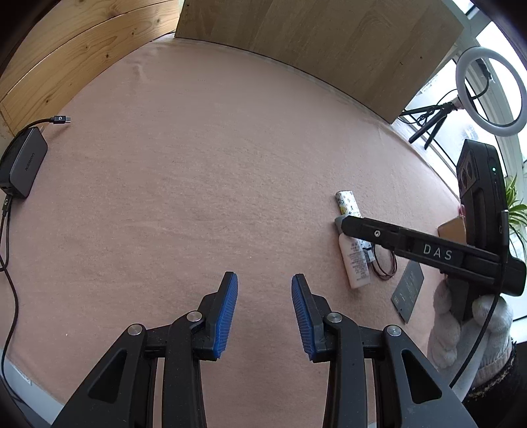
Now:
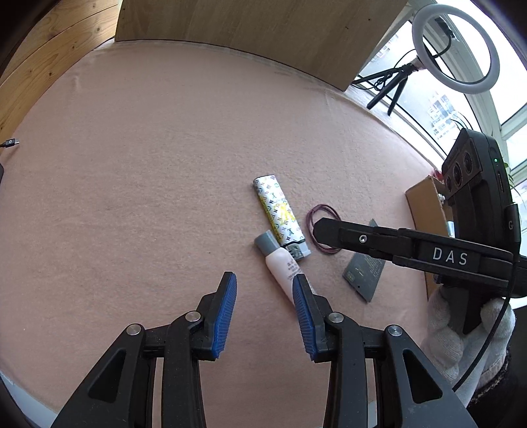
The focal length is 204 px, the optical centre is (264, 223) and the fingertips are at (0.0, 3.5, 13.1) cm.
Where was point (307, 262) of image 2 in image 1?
[368, 286]
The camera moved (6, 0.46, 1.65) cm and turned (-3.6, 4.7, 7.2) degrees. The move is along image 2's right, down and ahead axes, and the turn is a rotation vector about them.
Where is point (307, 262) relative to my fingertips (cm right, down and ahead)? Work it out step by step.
Match in image 1: (368, 286)
Lens distortion: too large to triangulate
Depth ≈ 18.0 cm
Right of the camera ≈ 4.0 cm
Down from the camera ≈ 3.6 cm
Offset = (right, down, depth) - fingertips = (4.0, 3.6, 18.0) - (0.0, 3.5, 13.1) = (4.0, 0.1, 4.9) cm
Is that point where the fingertips would close? no
